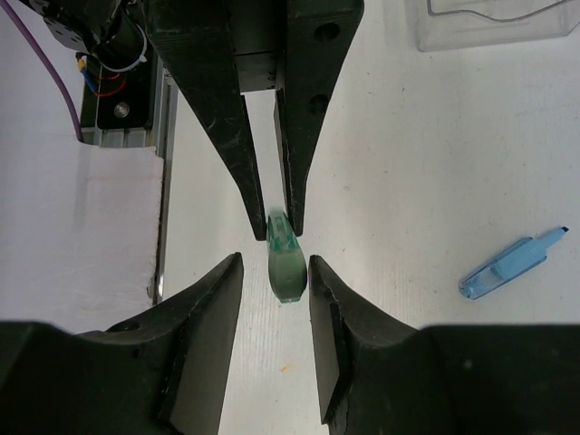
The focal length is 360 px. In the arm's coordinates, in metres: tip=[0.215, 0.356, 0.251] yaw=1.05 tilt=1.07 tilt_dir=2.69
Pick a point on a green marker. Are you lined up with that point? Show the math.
Green marker: at (286, 263)
Where the gripper would land if it went straight down: (275, 262)
Offset right in the picture ~ 0.008 m
Offset up in the picture ~ -0.001 m
Picture right, in the arm's axes = (cos(yaw), sin(yaw)) = (cos(1.05), sin(1.05)) = (0.498, 0.867)
Picture up, in the arm's axes = (-sin(yaw), cos(yaw)) = (-0.867, 0.498)
Move = offset right * picture right + offset up * picture up = 0.008 * (0.498, 0.867) + (-0.001) * (-0.867, 0.498) = (0.005, 0.006) m
Goal = tip + move = (0.215, 0.356) + (0.005, 0.006) = (0.220, 0.362) m
Distance to move = sqrt(0.005**2 + 0.006**2) = 0.008 m
Lined up (within 0.02 m)? 0.008 < 0.02, so yes
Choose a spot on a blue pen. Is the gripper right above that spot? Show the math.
Blue pen: at (526, 254)
Where the gripper would land if it went straight down: (275, 262)
Offset right in the picture ~ 0.207 m
Offset up in the picture ~ 0.022 m
Picture right, in the arm's axes = (cos(yaw), sin(yaw)) = (cos(1.05), sin(1.05)) = (0.498, 0.867)
Picture up, in the arm's axes = (-sin(yaw), cos(yaw)) = (-0.867, 0.498)
Move = offset right * picture right + offset up * picture up = 0.207 * (0.498, 0.867) + 0.022 * (-0.867, 0.498) = (0.084, 0.190) m
Goal = tip + move = (0.215, 0.356) + (0.084, 0.190) = (0.299, 0.546) m
Distance to move = sqrt(0.084**2 + 0.190**2) = 0.208 m
Lined up (within 0.02 m)? 0.208 >= 0.02, so no
